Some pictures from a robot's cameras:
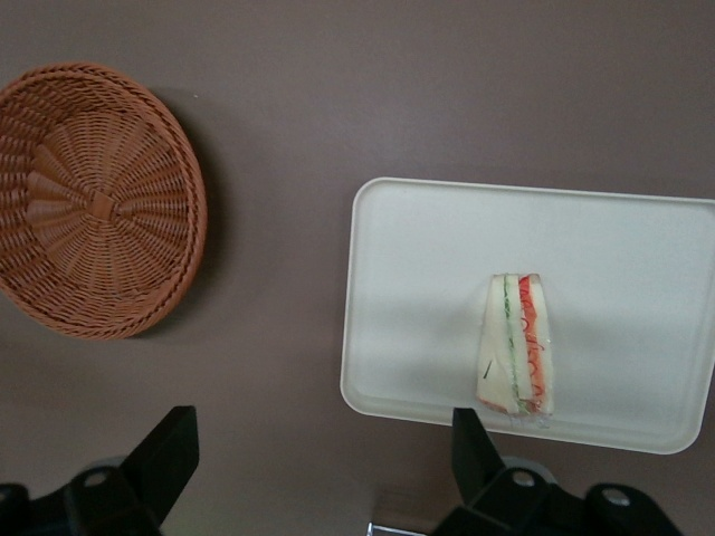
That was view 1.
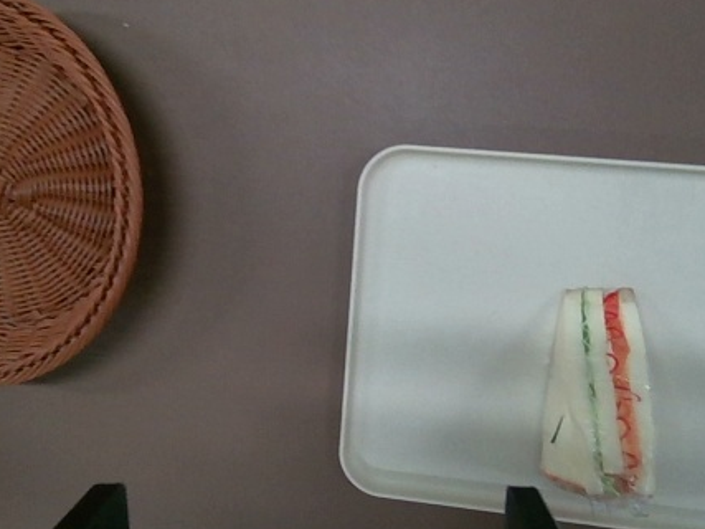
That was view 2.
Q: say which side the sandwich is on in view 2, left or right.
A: right
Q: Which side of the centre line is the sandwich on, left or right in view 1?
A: right
